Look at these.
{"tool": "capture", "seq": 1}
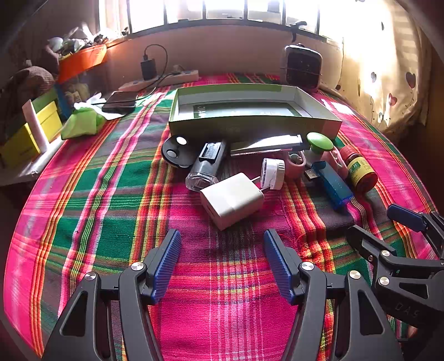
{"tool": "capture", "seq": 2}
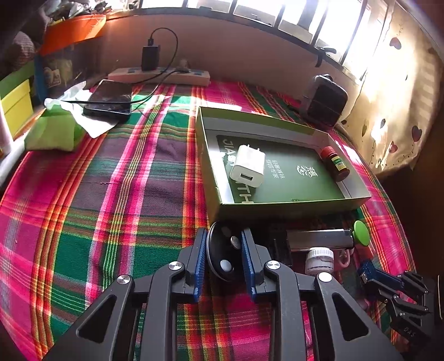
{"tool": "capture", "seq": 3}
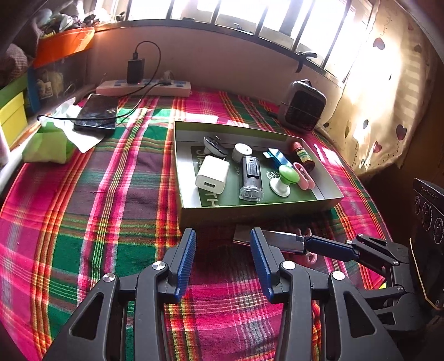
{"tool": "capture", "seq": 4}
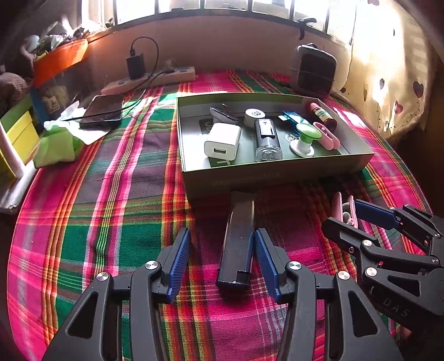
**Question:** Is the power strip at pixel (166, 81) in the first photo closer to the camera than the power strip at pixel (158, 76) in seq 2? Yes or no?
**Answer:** no

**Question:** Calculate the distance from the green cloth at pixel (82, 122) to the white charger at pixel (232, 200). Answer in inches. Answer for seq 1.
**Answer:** 12.2in

